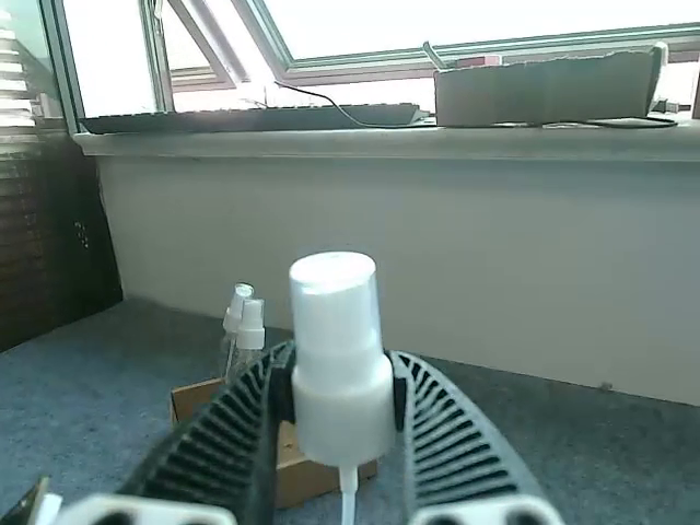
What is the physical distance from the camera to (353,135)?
1.657 feet

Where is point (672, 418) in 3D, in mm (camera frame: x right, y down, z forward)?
(284, 142, 453)

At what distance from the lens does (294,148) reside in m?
0.543

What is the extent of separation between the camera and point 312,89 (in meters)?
1.031

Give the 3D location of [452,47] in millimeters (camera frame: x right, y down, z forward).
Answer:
(158, -379, 869)

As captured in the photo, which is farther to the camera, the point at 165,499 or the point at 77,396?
the point at 77,396

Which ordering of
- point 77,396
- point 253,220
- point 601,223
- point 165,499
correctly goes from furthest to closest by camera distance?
point 253,220, point 77,396, point 601,223, point 165,499

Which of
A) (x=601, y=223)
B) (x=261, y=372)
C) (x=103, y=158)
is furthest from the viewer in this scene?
(x=103, y=158)

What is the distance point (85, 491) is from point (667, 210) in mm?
549

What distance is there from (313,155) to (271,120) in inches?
2.50

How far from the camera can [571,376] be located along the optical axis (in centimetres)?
51.5

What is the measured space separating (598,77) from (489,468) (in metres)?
0.380

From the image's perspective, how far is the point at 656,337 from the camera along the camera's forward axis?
466 mm

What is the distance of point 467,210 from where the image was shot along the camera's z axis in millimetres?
509

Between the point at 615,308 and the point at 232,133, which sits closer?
the point at 615,308

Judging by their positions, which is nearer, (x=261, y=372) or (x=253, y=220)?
(x=261, y=372)

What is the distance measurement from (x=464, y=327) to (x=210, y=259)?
36.7 centimetres

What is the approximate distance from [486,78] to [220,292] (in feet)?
1.527

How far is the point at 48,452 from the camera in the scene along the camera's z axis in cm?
46.1

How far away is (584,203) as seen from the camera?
0.457 m

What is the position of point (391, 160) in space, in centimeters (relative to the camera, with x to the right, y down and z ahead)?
(3.1, -11.1, 52.8)

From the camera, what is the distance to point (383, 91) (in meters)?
0.962

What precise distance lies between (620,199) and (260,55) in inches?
33.69
